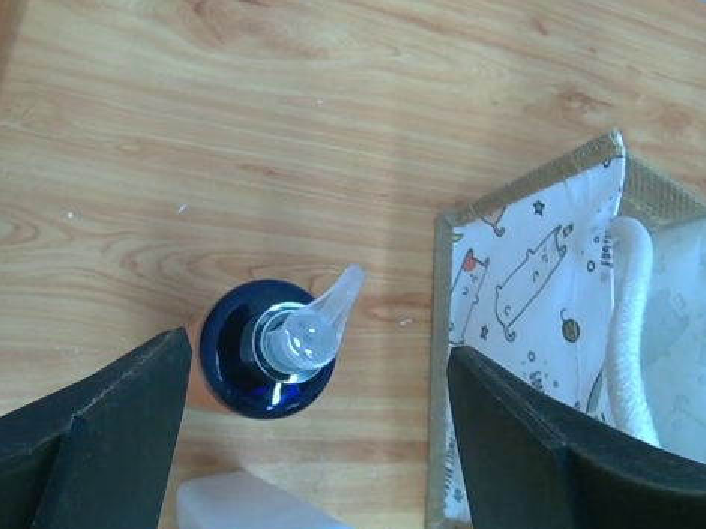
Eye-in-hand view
Measured from the camera, the point at x=102, y=310 is three hundred twenty-eight millimetres away.
From the camera's viewpoint, the farther of the point at x=637, y=211 and the point at x=220, y=377 is the point at x=637, y=211.
The point at x=544, y=340 appears at a camera distance of two hundred ninety-seven millimetres.
The segment joining the point at x=544, y=340 and the point at x=637, y=211 has a length of ninety-eight millimetres.
Given the point at x=564, y=526 and the point at x=500, y=292, the farther one from the lens is the point at x=500, y=292.
